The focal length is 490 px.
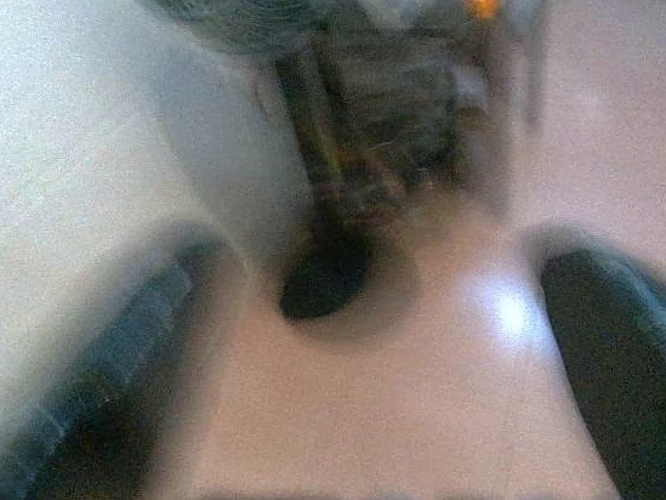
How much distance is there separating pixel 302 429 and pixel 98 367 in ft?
2.628

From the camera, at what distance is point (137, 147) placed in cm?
78.8

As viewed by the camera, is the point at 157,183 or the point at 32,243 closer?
the point at 32,243

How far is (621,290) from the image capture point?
7.4 centimetres

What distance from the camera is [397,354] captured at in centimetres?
86.3

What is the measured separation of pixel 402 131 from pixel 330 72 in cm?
19.0

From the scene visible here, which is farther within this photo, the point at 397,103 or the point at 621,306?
the point at 397,103

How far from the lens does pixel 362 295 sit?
93.3cm

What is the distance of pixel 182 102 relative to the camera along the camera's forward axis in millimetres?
853

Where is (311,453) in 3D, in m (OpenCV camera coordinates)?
(-0.034, 0.320, 0.792)

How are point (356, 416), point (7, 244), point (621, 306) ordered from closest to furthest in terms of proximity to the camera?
point (621, 306)
point (7, 244)
point (356, 416)

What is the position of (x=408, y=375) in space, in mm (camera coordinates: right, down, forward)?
(127, 211, 842)

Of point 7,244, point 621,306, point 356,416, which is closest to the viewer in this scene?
point 621,306

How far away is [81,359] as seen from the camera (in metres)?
0.063

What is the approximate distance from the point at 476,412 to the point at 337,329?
26.9 centimetres

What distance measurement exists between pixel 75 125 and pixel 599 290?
0.748 metres

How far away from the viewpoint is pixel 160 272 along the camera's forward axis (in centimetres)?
7.9

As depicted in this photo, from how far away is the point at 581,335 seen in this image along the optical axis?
0.276ft

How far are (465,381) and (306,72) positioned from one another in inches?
23.77

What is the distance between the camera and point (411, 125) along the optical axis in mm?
968

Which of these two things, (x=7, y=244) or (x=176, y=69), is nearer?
(x=7, y=244)

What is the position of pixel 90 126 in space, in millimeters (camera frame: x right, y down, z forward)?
(-347, -177, 705)

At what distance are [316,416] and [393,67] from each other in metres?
0.617
